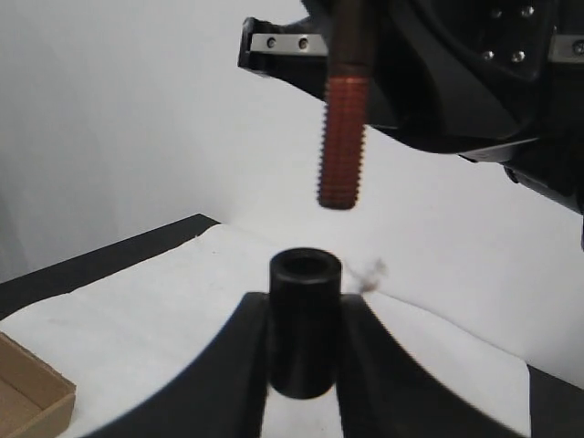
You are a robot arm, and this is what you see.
**Question:** How distant is the box at column 28, row 396 from the copper-coloured bolt at column 342, row 138, in cm? Digits only.
**Answer:** 47.2

**Question:** From this vantage point, how far off is the box at column 28, row 396, in cm? Digits only.
**Answer:** 42.9

**Question:** Pixel column 376, row 303: less than 200 centimeters from camera? Write 1 for yes and 0 for no.
**Answer:** 1

**Question:** Quick one: the copper-coloured bolt at column 342, row 138 or pixel column 70, row 284, which is farther out from the camera?
**Answer:** pixel column 70, row 284

**Question:** Where along the depth axis is the upright black sleeve at column 306, row 315, counting from the camera, in cm? Digits only.
**Answer:** 10.3

**Question:** Depth reading at pixel column 400, row 113, in cm? Digits only.
**Answer:** 14.7

**Question:** At what distance from the camera does pixel column 466, row 38 appear, in cm? Digits only.
**Answer:** 12.1

